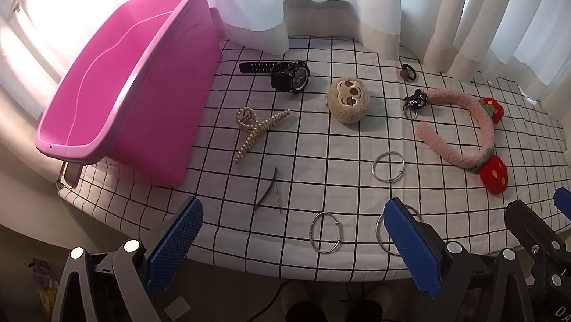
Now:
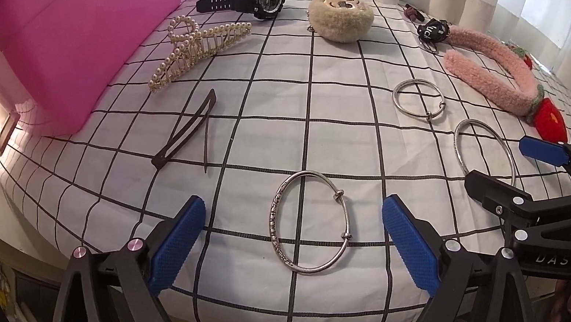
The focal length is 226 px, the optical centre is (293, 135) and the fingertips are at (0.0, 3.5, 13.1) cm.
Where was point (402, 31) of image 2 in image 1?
[393, 99]
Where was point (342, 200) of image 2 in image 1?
[338, 224]
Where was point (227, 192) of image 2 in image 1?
[291, 221]
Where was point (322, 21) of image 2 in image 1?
[335, 113]
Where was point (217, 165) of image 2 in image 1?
[284, 209]
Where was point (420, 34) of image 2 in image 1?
[405, 103]
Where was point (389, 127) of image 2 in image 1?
[366, 187]
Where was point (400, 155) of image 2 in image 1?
[368, 203]
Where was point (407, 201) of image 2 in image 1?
[367, 225]
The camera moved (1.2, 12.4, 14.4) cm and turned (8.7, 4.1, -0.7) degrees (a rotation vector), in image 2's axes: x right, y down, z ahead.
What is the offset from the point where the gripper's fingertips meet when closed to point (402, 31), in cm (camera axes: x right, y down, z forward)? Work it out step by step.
In image 1: (393, 99)
Lens distortion: too large to triangulate
Depth by eye ≈ 23.5 cm
Right of the camera ≈ 13.4 cm
Down from the camera ≈ -12.8 cm
From the fingertips = (right, down, depth) - fingertips = (13.4, -12.8, 23.5) - (0.0, 3.5, 13.1) = (13.4, -16.3, 10.4) cm
Would the fingertips close on that exact spot? no
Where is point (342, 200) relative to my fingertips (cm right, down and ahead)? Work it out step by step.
In image 1: (338, 224)
Lens distortion: too large to triangulate
Depth by eye ≈ 11.3 cm
Right of the camera ≈ 2.6 cm
Down from the camera ≈ 3.4 cm
From the fingertips = (right, down, depth) - fingertips = (2.6, 3.4, 11.3) - (0.0, 3.5, 13.1) = (2.6, -0.1, -1.8) cm
Would the fingertips close on that exact spot? maybe
